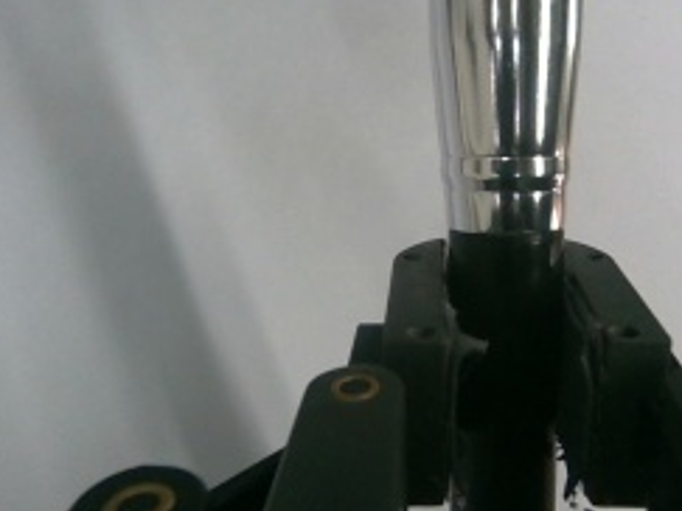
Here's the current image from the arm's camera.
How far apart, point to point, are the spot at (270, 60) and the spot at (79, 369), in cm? 11.1 centimeters.
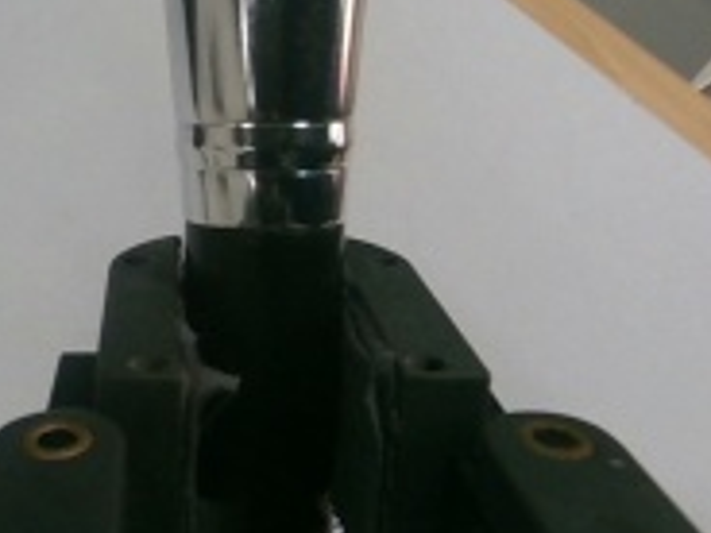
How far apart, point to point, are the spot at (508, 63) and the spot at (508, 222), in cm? 10.4 centimeters.
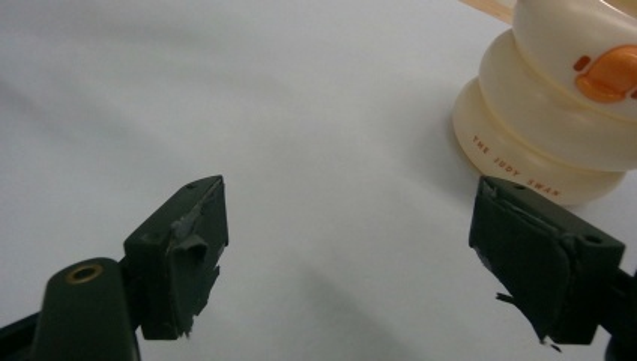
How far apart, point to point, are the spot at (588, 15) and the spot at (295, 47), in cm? 17.8 centimeters.
